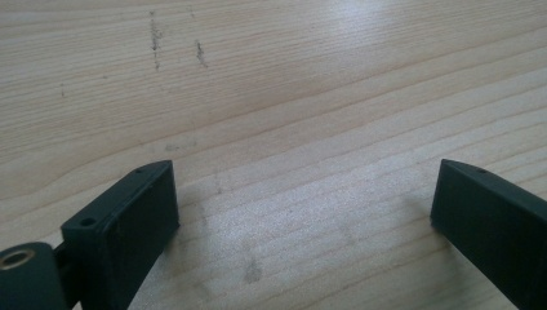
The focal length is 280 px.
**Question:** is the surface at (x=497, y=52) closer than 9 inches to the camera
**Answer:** Yes

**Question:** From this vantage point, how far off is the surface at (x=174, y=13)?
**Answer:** I'd estimate 149 millimeters.

